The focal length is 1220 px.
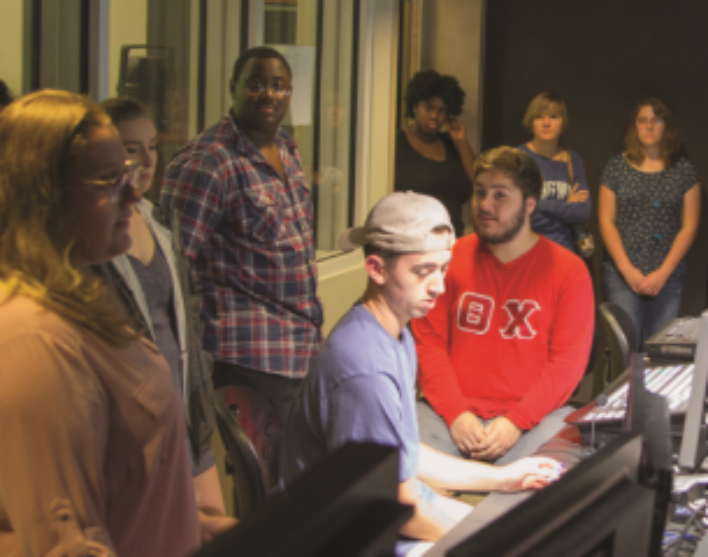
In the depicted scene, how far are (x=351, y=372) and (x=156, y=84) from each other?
2909mm

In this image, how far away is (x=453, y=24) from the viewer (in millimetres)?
7866

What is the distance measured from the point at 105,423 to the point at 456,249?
2.49 meters

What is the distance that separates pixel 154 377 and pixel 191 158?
236 centimetres

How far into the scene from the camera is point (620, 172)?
22.5 feet

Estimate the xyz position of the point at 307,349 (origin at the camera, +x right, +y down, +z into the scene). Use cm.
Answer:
(-15, 23, 412)

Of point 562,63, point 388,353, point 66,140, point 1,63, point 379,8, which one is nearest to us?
point 66,140

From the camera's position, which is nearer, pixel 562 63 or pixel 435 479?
pixel 435 479

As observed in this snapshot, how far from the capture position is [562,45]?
7825 millimetres

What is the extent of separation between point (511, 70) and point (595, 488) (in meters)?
6.76

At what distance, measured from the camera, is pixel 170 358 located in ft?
9.81

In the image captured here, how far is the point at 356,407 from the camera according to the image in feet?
7.86

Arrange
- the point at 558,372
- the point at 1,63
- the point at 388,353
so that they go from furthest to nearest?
1. the point at 1,63
2. the point at 558,372
3. the point at 388,353

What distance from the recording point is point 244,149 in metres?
3.97

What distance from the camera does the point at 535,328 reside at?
12.1ft

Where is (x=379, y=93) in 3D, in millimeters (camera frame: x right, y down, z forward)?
(139, -997, 6604)

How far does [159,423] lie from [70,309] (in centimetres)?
19

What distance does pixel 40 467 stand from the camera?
4.68ft

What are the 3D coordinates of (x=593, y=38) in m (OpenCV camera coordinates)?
(1.54, -1.55, 7.75)

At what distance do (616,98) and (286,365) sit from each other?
438 centimetres

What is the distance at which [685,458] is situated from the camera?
8.73 feet

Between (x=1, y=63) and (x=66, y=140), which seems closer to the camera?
(x=66, y=140)

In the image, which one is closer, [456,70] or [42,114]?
[42,114]
